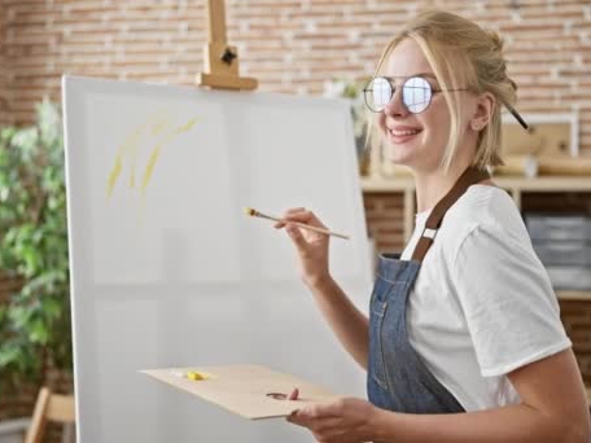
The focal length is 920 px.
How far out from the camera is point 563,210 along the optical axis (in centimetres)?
420

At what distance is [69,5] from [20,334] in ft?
5.73

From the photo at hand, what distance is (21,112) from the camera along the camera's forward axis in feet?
16.1

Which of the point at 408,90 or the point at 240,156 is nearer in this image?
the point at 408,90

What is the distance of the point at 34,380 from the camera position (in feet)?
13.8

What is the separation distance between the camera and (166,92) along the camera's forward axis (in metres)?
1.96

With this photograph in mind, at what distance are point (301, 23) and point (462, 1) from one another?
792 mm

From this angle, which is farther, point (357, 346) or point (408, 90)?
point (357, 346)

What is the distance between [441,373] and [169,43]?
3.63 meters

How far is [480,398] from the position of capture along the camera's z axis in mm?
1321

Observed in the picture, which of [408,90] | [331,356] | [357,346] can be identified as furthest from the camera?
[331,356]

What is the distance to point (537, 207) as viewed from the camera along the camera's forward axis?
165 inches

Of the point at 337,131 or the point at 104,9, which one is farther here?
the point at 104,9

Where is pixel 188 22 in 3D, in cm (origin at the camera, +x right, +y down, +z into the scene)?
(-54, -100, 468)

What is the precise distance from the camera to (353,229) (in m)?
2.20

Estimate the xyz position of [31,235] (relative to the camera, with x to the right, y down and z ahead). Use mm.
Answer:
(-1115, 58, 3955)

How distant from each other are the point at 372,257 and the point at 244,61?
1.21 metres

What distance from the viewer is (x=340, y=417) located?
1.22m

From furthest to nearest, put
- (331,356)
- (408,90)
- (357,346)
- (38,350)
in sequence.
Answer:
(38,350), (331,356), (357,346), (408,90)

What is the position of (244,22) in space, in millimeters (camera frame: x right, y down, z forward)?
(-254, -990, 4608)

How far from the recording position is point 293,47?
4.56 m

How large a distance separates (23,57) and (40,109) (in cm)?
91

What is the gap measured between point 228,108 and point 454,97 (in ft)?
2.55
